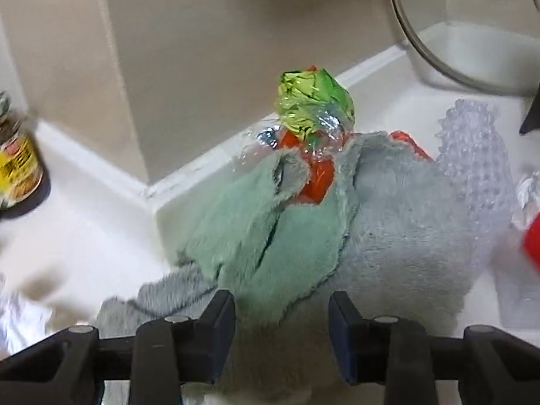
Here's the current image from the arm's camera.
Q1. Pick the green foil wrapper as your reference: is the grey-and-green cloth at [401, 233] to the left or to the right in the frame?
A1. Right.

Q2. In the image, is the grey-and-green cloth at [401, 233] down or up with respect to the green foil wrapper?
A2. Down.

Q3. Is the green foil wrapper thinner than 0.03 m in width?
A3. Nope.

